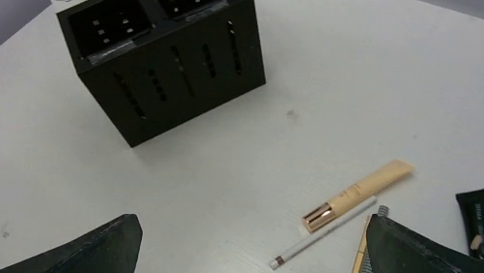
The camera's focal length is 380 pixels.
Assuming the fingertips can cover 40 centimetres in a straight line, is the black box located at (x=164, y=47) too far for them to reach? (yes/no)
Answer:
no
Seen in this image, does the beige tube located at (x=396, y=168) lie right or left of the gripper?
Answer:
right
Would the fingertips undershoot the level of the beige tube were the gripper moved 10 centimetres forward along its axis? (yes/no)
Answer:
yes
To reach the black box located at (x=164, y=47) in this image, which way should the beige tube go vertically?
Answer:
up
